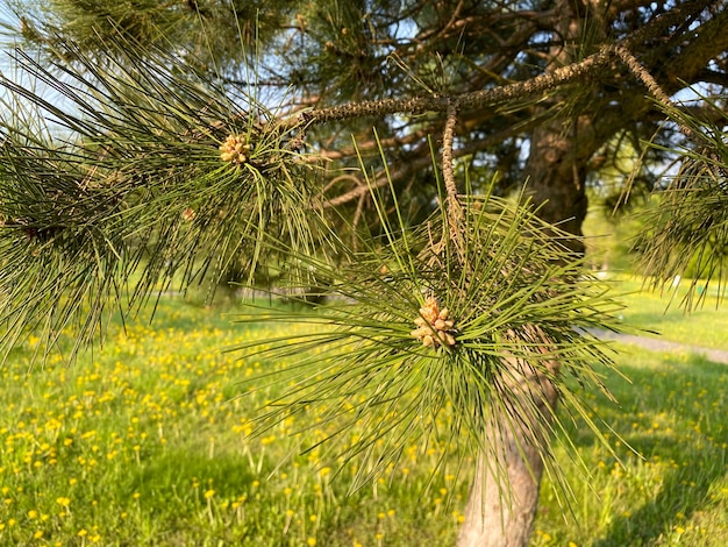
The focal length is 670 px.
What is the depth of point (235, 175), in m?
0.583
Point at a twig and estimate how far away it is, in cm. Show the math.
Position in the image: (449, 165)
Endpoints: (450, 101), (452, 226)
Apparent span = sqrt((452 - 450)^2 + (226 - 101)^2) = 125 px
Real span: about 10.8 cm
Depth = focal length * real span / apparent span = 670 * 10.8 / 125 = 57.9 cm
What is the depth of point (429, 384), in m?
0.474
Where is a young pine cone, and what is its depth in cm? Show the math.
Position in the image: (434, 325)
Endpoints: (427, 297), (440, 345)
Apparent span = sqrt((440 - 427)^2 + (345 - 297)^2) = 50 px
Real span: about 3.5 cm
Depth = focal length * real span / apparent span = 670 * 3.5 / 50 = 46.9 cm
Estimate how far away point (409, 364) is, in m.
0.507
